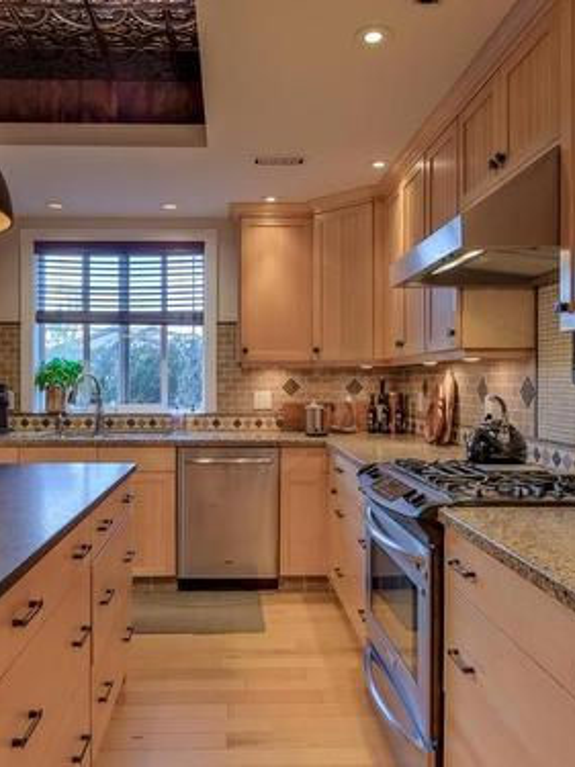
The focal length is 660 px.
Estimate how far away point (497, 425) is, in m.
2.56
